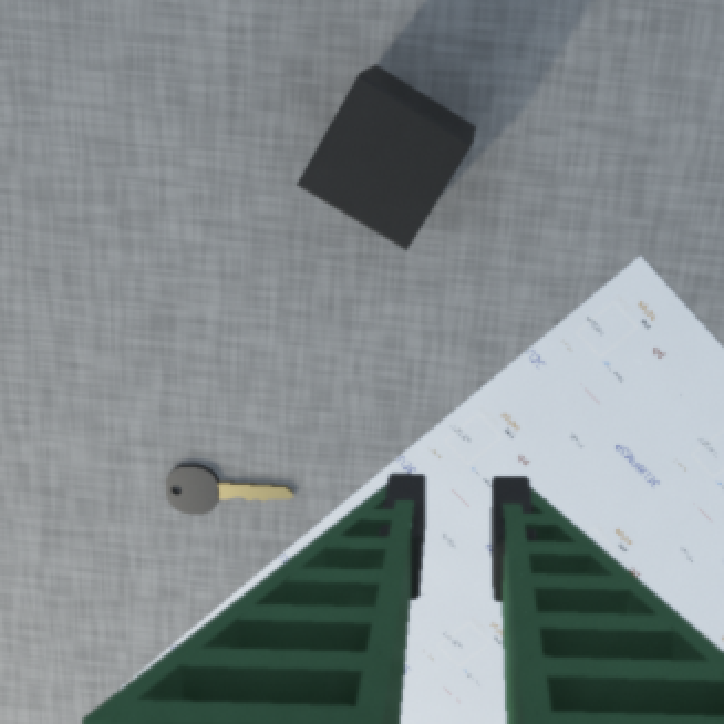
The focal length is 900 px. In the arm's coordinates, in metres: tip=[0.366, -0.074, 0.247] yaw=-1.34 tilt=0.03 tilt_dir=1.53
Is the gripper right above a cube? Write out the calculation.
Cube: pixel (388, 156)
Spot straight below the gripper: (477, 276)
Offset right in the picture ~ -0.027 m
Offset up in the picture ~ 0.048 m
Picture right, in the arm's axes = (cos(yaw), sin(yaw)) = (cos(-1.34), sin(-1.34)) = (0.229, -0.973)
Picture up, in the arm's axes = (-sin(yaw), cos(yaw)) = (0.973, 0.229)
Move = offset right * picture right + offset up * picture up = -0.027 * (0.229, -0.973) + 0.048 * (0.973, 0.229) = (0.041, 0.037) m
Target = tip + move = (0.366, -0.074) + (0.041, 0.037) = (0.407, -0.037) m
Distance to move = sqrt(0.041**2 + 0.037**2) = 0.055 m
Lined up (within 0.02 m)? 0.055 >= 0.02, so no
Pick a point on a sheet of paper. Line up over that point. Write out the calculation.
Sheet of paper: pixel (671, 512)
Spot straight below the gripper: (477, 276)
Offset right in the picture ~ 0.076 m
Offset up in the picture ~ -0.091 m
Picture right, in the arm's axes = (cos(yaw), sin(yaw)) = (cos(-1.34), sin(-1.34)) = (0.229, -0.973)
Picture up, in the arm's axes = (-sin(yaw), cos(yaw)) = (0.973, 0.229)
Move = offset right * picture right + offset up * picture up = 0.076 * (0.229, -0.973) + (-0.091) * (0.973, 0.229) = (-0.071, -0.095) m
Target = tip + move = (0.366, -0.074) + (-0.071, -0.095) = (0.295, -0.169) m
Distance to move = sqrt((-0.071)**2 + (-0.095)**2) = 0.119 m
Lined up to begin with (within 0.02 m)? 0.119 >= 0.02, so no
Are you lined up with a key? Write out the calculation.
Key: pixel (213, 490)
Spot straight below the gripper: (477, 276)
Offset right in the picture ~ -0.098 m
Offset up in the picture ~ -0.088 m
Picture right, in the arm's axes = (cos(yaw), sin(yaw)) = (cos(-1.34), sin(-1.34)) = (0.229, -0.973)
Picture up, in the arm's axes = (-sin(yaw), cos(yaw)) = (0.973, 0.229)
Move = offset right * picture right + offset up * picture up = -0.098 * (0.229, -0.973) + (-0.088) * (0.973, 0.229) = (-0.108, 0.075) m
Target = tip + move = (0.366, -0.074) + (-0.108, 0.075) = (0.258, 0.001) m
Distance to move = sqrt((-0.108)**2 + 0.075**2) = 0.131 m
Lined up (within 0.02 m)? 0.131 >= 0.02, so no
